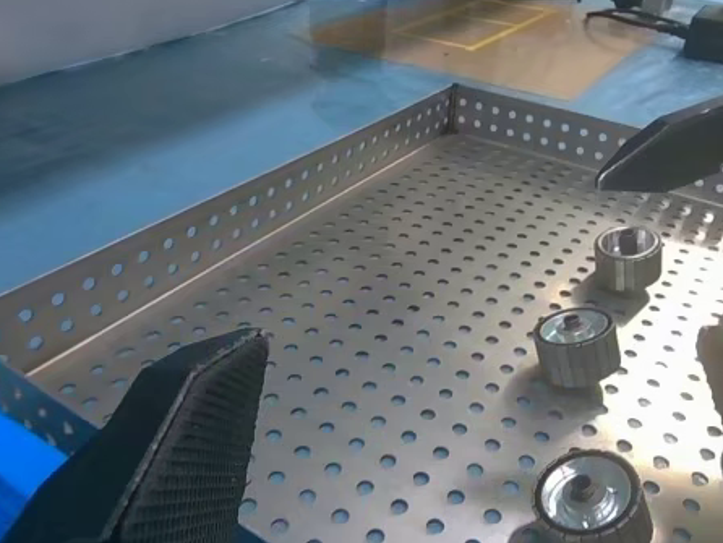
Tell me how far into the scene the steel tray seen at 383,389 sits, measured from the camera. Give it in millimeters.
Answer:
272mm.
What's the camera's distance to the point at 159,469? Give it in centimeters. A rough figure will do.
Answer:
7cm.
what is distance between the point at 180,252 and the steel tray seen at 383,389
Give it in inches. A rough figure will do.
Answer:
5in.
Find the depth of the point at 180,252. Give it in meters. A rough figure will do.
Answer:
0.33m.
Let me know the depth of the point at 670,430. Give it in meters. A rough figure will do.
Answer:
0.25m.
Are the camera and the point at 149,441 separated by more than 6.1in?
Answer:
No.
